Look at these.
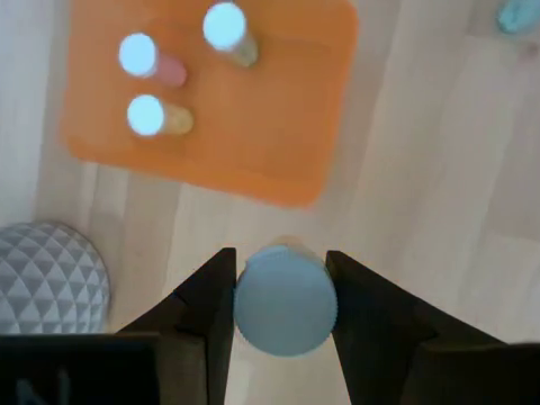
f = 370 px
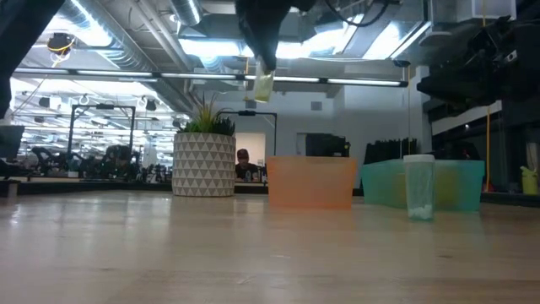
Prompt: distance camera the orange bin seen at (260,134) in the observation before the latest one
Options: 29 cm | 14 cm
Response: 29 cm

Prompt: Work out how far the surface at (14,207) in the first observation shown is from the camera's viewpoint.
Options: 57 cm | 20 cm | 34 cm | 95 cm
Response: 34 cm

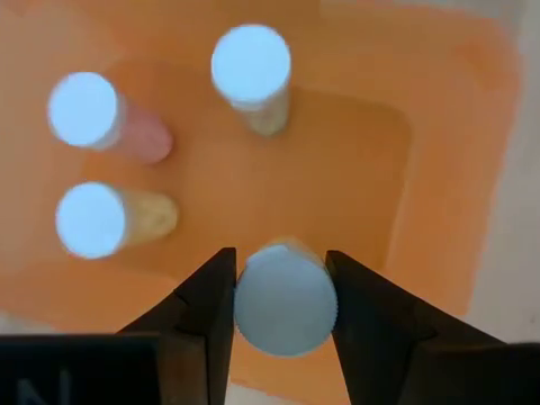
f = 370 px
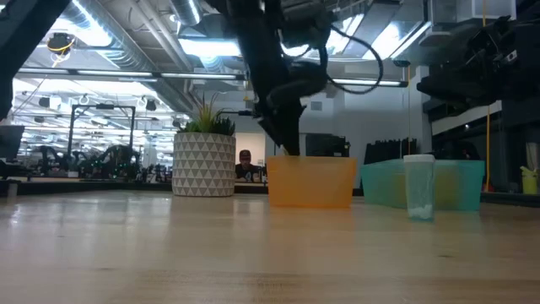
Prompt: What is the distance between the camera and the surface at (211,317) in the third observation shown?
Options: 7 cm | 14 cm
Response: 7 cm

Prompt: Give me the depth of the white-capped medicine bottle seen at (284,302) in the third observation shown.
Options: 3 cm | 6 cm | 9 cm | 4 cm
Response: 9 cm

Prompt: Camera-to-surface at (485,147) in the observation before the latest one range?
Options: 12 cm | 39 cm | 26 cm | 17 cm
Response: 17 cm

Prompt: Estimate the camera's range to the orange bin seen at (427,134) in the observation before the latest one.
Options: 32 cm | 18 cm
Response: 18 cm

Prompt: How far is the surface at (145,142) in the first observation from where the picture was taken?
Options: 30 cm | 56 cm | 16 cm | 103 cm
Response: 30 cm

